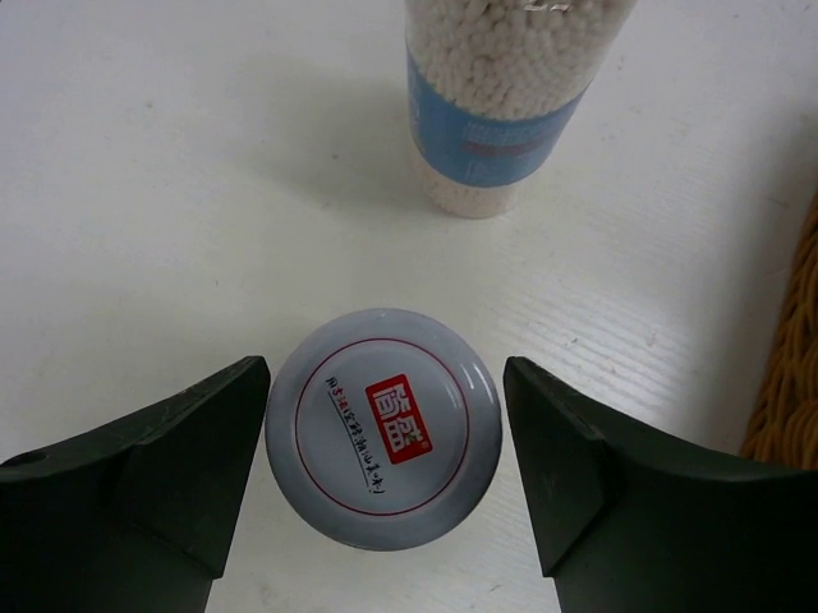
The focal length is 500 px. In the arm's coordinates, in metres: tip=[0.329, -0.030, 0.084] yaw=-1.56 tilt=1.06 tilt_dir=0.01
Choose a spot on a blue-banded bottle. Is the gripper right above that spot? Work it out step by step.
Blue-banded bottle: at (505, 107)
Where the gripper would land: (383, 369)
Gap right in the picture ≈ 0.035 m
Gap up in the picture ≈ 0.071 m
Picture right, in the arm's axes = (cos(yaw), sin(yaw)) = (cos(-1.56), sin(-1.56)) = (0.011, -1.000)
Picture up, in the arm's axes = (-sin(yaw), cos(yaw)) = (1.000, 0.011)
Move = gap right * picture right + gap up * picture up = 0.035 * (0.011, -1.000) + 0.071 * (1.000, 0.011) = (0.071, -0.034) m
Target = tip + move = (0.329, -0.030) + (0.071, -0.034) = (0.400, -0.064) m
Distance to move = sqrt(0.071^2 + (-0.034)^2) = 0.079 m
Lined up (within 0.02 m)? 0.079 >= 0.02, so no
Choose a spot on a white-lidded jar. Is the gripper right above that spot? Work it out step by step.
White-lidded jar: at (381, 441)
Where the gripper would land: (383, 369)
Gap right in the picture ≈ 0.000 m
Gap up in the picture ≈ -0.020 m
Picture right, in the arm's axes = (cos(yaw), sin(yaw)) = (cos(-1.56), sin(-1.56)) = (0.011, -1.000)
Picture up, in the arm's axes = (-sin(yaw), cos(yaw)) = (1.000, 0.011)
Move = gap right * picture right + gap up * picture up = 0.000 * (0.011, -1.000) + (-0.020) * (1.000, 0.011) = (-0.020, 0.000) m
Target = tip + move = (0.329, -0.030) + (-0.020, 0.000) = (0.309, -0.030) m
Distance to move = sqrt((-0.020)^2 + 0.000^2) = 0.02000 m
Lined up (within 0.02 m)? 0.02000 >= 0.02, so no
